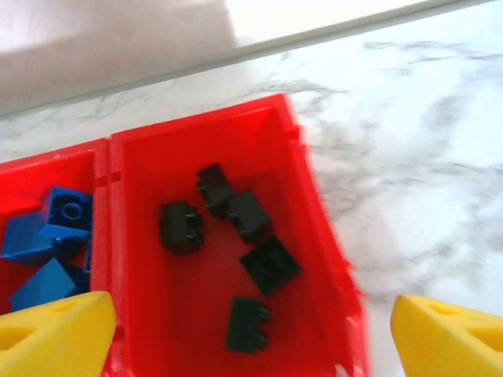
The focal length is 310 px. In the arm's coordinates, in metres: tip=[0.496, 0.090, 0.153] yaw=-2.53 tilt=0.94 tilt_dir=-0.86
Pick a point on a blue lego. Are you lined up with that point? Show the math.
Blue lego: pixel (58, 280)
Where the gripper would land if it went straight down: (278, 339)
Error right in the image ≈ -0.147 m
Error up in the image ≈ 0.033 m
Image right, in the arm's axes = (cos(yaw), sin(yaw)) = (cos(-2.53), sin(-2.53)) = (-0.819, -0.574)
Image up, in the arm's axes = (-sin(yaw), cos(yaw)) = (0.574, -0.819)
Move = error right × image right + error up × image up = -0.147 × (-0.819, -0.574) + 0.033 × (0.574, -0.819) = (0.139, 0.057) m
New position = tip + move = (0.496, 0.090) + (0.139, 0.057) = (0.635, 0.147) m
Length of the move = √(0.139² + 0.057²) = 0.150 m
Lined up (within 0.02 m)? 0.150 ≥ 0.02, so no
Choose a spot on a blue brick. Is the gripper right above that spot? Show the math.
Blue brick: pixel (25, 247)
Where the gripper would land if it went straight down: (278, 339)
Error right in the image ≈ -0.180 m
Error up in the image ≈ 0.058 m
Image right, in the arm's axes = (cos(yaw), sin(yaw)) = (cos(-2.53), sin(-2.53)) = (-0.819, -0.574)
Image up, in the arm's axes = (-sin(yaw), cos(yaw)) = (0.574, -0.819)
Move = error right × image right + error up × image up = -0.180 × (-0.819, -0.574) + 0.058 × (0.574, -0.819) = (0.181, 0.056) m
New position = tip + move = (0.496, 0.090) + (0.181, 0.056) = (0.677, 0.146) m
Length of the move = √(0.181² + 0.056²) = 0.189 m
Lined up (within 0.02 m)? 0.189 ≥ 0.02, so no
